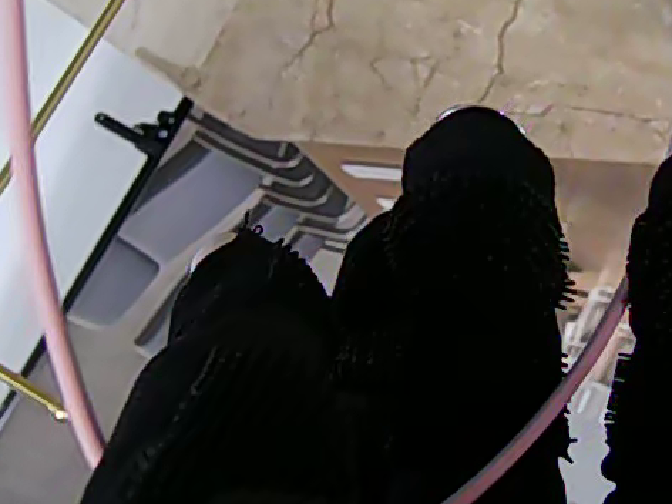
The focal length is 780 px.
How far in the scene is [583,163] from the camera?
52.6 centimetres

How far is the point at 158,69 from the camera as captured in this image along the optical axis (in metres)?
0.84

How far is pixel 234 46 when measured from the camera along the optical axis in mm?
663

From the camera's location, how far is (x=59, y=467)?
35.87 inches

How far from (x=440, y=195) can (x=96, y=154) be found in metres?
1.57

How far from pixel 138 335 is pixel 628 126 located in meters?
0.65

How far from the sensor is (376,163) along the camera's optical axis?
772 mm

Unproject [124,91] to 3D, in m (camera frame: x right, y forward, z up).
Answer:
(-0.243, 0.986, 0.192)

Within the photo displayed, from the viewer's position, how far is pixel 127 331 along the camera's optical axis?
3.073 ft

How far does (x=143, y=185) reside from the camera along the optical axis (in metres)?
0.98

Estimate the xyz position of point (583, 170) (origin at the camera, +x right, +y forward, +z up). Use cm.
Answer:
(17.7, 53.5, 5.9)

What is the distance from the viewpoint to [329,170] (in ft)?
2.88

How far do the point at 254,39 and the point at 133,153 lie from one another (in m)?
0.42

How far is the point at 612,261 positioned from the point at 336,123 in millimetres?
306

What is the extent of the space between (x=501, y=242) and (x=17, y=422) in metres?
0.94

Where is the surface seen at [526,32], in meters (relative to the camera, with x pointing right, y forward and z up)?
(0.103, 0.409, 0.119)

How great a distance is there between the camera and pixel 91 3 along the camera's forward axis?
29.32 inches

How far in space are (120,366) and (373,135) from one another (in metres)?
0.42
